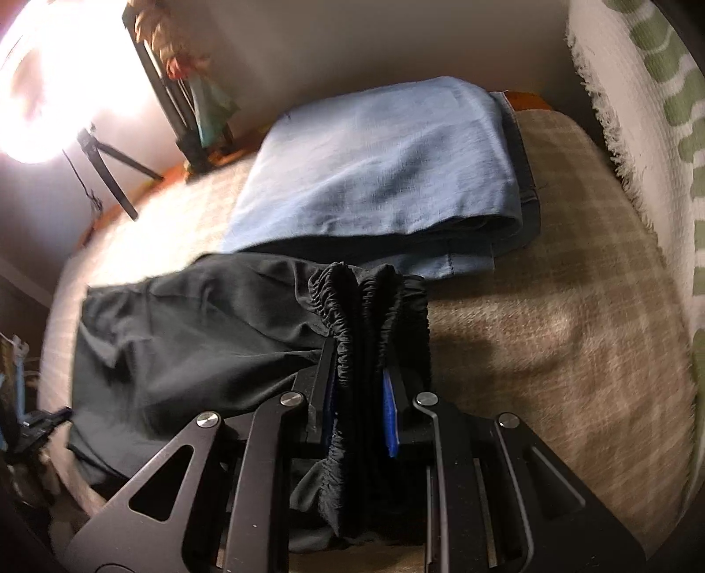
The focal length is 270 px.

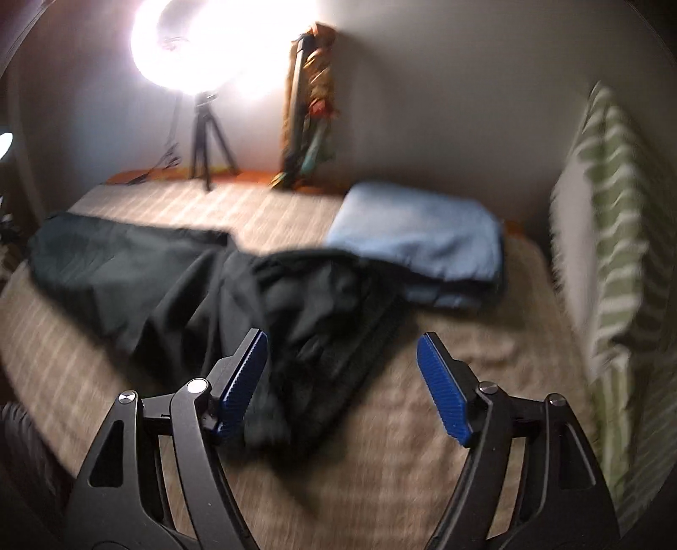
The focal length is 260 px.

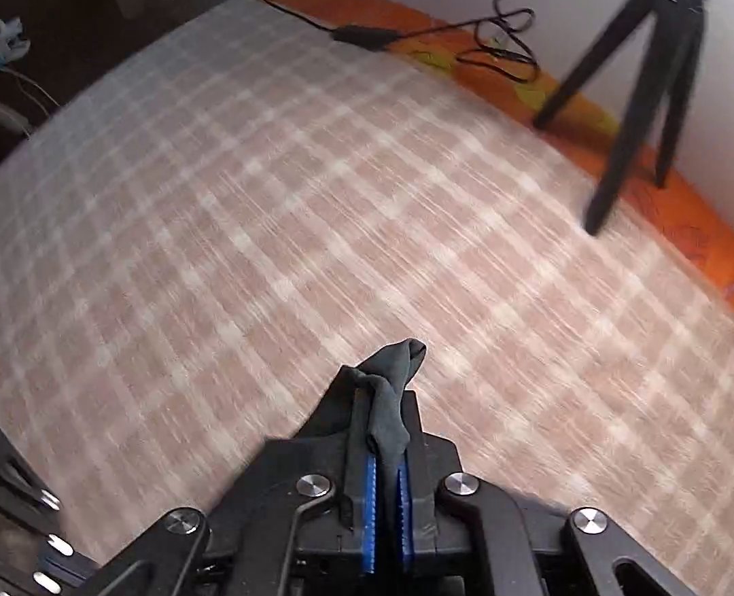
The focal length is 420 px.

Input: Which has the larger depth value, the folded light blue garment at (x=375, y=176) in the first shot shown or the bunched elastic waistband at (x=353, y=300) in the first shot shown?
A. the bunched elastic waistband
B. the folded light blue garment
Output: B. the folded light blue garment
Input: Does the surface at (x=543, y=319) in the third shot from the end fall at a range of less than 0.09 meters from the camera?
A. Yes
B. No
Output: B. No
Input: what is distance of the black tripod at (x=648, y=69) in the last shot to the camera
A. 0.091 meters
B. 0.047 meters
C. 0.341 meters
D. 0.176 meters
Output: D. 0.176 meters
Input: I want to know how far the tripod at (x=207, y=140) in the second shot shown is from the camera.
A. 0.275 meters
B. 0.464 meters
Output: B. 0.464 meters
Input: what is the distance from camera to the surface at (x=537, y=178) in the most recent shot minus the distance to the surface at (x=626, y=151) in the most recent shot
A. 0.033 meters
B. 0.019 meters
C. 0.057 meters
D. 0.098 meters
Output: C. 0.057 meters
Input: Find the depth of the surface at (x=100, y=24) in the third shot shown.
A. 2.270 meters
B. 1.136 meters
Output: B. 1.136 meters
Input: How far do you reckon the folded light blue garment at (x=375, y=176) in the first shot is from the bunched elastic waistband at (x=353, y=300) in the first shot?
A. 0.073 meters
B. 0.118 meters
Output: B. 0.118 meters
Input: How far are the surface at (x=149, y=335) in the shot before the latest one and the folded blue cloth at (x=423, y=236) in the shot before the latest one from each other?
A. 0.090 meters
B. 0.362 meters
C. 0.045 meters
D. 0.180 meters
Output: B. 0.362 meters
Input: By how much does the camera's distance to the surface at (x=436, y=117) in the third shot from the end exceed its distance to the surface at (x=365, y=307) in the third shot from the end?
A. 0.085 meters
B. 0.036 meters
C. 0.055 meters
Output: A. 0.085 meters
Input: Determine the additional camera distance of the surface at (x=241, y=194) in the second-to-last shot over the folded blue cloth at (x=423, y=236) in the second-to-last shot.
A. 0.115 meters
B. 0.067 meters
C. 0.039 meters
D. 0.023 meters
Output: A. 0.115 meters
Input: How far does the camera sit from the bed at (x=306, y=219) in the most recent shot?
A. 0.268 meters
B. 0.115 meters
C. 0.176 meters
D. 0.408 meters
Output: A. 0.268 meters
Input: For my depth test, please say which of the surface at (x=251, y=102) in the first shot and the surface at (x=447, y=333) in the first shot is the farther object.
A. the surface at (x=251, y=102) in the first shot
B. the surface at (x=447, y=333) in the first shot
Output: A. the surface at (x=251, y=102) in the first shot
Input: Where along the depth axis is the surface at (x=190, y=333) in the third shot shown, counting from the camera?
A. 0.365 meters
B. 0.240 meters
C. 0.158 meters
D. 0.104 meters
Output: B. 0.240 meters
